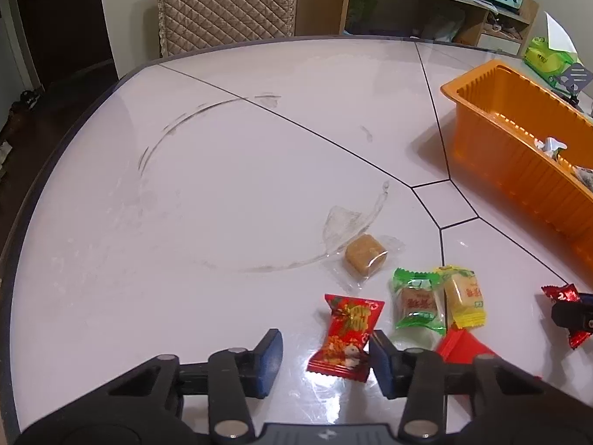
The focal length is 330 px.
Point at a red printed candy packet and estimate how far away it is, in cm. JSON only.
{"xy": [343, 357], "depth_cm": 16.9}
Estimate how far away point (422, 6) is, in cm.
107.5
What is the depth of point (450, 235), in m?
0.24
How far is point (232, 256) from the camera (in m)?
0.21
